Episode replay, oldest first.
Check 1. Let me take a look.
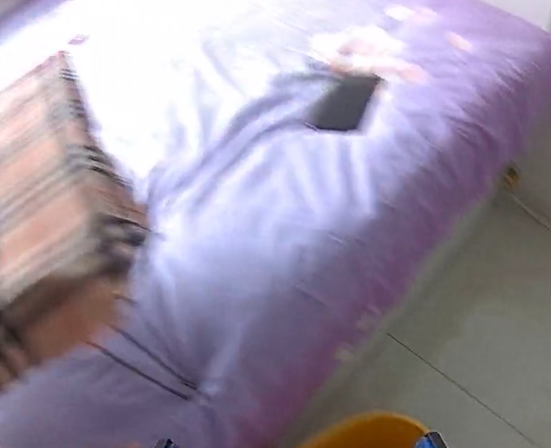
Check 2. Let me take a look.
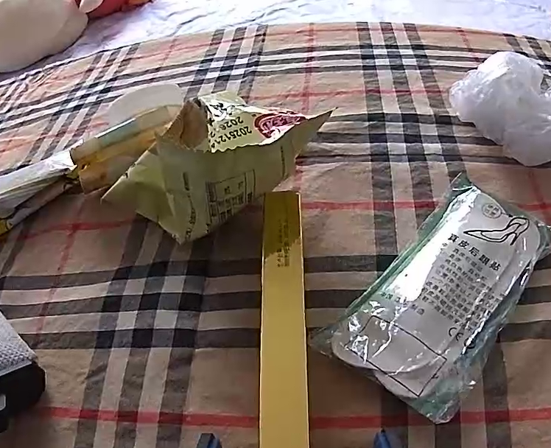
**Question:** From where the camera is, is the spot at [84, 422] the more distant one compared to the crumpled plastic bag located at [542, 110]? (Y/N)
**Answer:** N

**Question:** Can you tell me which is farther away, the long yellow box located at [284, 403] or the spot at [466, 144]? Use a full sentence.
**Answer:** Between the long yellow box located at [284, 403] and the spot at [466, 144], the greater distance from the camera belongs to the spot at [466, 144].

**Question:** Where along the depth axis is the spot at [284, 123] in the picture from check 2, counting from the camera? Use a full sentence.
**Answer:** The image puts the spot at [284, 123] in the picture from check 2 at a depth of 16.2 cm.

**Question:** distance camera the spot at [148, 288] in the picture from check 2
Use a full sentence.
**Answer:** The distance from the camera to the spot at [148, 288] in the picture from check 2 is 16.6 cm.

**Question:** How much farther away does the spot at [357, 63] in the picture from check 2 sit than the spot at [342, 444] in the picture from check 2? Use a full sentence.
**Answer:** The spot at [357, 63] in the picture from check 2 is farther from the camera than the spot at [342, 444] in the picture from check 2 by 13.8 cm.

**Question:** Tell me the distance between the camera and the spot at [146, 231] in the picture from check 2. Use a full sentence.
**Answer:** The camera sees the spot at [146, 231] in the picture from check 2 at a depth of 18.7 cm.

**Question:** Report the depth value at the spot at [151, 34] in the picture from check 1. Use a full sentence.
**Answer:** The spot at [151, 34] in the picture from check 1 is at a depth of 101.1 cm.

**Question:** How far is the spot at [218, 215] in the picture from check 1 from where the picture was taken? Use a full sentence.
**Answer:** The spot at [218, 215] in the picture from check 1 has a depth from the camera of 55.8 cm.

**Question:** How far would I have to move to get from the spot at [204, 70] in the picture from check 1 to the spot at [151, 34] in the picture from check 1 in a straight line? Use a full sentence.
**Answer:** distance from the spot at [204, 70] in the picture from check 1 to the spot at [151, 34] in the picture from check 1 is roughly 30.0 cm

